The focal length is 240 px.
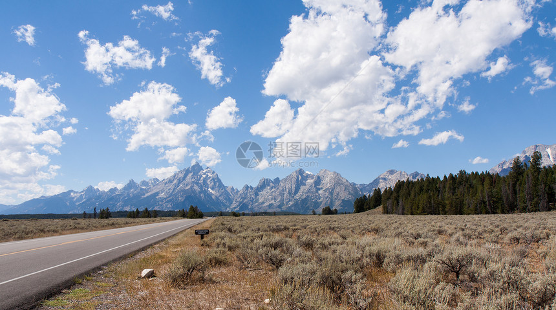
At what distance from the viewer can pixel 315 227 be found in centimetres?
2159

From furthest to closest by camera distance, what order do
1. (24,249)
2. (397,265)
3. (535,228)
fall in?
(535,228) → (24,249) → (397,265)

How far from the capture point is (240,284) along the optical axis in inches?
263

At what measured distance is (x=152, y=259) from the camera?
35.4ft

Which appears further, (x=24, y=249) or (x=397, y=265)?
(x=24, y=249)

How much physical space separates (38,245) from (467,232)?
2540 centimetres

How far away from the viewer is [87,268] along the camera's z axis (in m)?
8.80

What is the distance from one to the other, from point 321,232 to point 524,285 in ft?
50.3

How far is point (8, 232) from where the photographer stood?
73.4 ft

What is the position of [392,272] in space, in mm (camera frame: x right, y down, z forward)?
(3327, 3412, 7086)

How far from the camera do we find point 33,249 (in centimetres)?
1268

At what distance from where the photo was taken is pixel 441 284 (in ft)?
13.5

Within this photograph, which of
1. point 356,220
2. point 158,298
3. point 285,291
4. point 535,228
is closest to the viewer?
point 285,291

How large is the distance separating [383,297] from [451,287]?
1319mm

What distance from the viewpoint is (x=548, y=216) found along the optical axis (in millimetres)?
30984

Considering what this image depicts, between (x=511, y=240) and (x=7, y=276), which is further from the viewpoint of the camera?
(x=511, y=240)

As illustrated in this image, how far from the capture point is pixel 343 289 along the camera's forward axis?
5.37 meters

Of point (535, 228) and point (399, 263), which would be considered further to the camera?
point (535, 228)

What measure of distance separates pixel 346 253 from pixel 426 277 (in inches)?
101

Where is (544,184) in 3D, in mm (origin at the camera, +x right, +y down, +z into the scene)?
(66850, 7473, 61406)

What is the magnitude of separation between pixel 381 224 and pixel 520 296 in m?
20.7

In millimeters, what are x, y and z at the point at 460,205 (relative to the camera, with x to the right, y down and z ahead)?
(53624, 14806, 71750)

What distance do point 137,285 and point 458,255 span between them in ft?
29.0
